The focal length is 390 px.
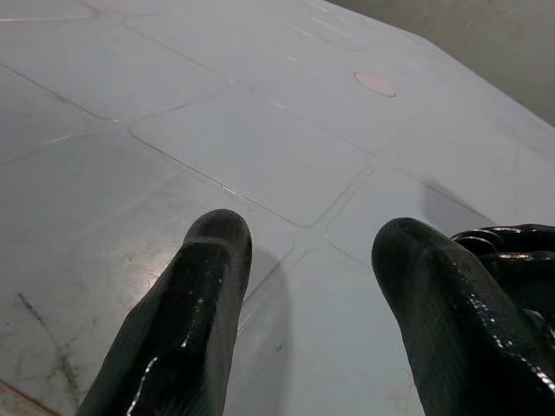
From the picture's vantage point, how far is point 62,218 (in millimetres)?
125

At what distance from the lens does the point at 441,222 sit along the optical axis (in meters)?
0.213

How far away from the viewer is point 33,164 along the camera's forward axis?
13.8 centimetres

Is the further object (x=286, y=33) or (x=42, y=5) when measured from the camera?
(x=286, y=33)

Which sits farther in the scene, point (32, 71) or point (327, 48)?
point (327, 48)

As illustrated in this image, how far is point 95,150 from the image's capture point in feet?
0.510

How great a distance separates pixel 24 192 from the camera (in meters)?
0.127

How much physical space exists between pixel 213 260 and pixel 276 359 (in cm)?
5.4

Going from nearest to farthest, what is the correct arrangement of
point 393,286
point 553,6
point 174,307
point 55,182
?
point 174,307 < point 393,286 < point 55,182 < point 553,6

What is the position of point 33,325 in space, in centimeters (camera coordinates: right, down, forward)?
(-6.1, 3.0, 9.9)

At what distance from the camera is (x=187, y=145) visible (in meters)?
0.181

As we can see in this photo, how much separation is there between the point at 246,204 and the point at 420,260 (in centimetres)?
9.7

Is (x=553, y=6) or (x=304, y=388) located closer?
(x=304, y=388)

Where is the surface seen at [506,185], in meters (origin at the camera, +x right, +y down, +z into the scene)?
(0.180, -0.018, 0.296)

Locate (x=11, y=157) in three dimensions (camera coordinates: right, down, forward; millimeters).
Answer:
(-93, -18, 136)

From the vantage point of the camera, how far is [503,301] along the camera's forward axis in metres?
0.063

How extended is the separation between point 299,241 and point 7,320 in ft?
0.321

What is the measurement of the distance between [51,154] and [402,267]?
13.1 cm

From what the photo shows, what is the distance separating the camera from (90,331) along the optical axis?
0.103m

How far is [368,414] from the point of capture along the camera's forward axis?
0.111 metres

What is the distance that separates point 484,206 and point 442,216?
0.173 feet

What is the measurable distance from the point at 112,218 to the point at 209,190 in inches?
1.66

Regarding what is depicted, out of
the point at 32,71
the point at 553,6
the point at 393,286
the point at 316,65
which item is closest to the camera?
the point at 393,286
